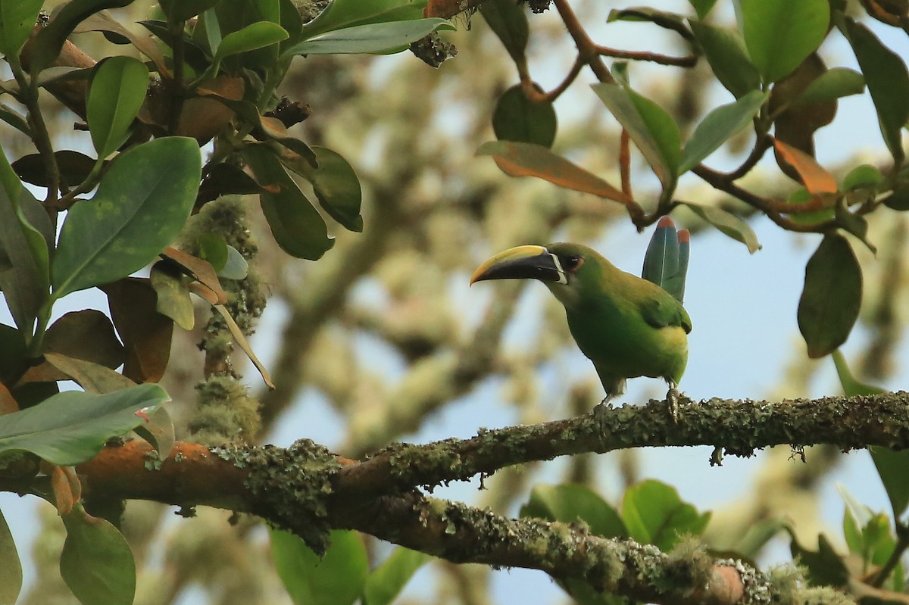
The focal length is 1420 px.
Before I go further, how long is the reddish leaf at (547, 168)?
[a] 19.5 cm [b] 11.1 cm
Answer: [b] 11.1 cm
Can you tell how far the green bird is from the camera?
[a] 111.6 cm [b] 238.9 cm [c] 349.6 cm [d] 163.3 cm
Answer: [a] 111.6 cm
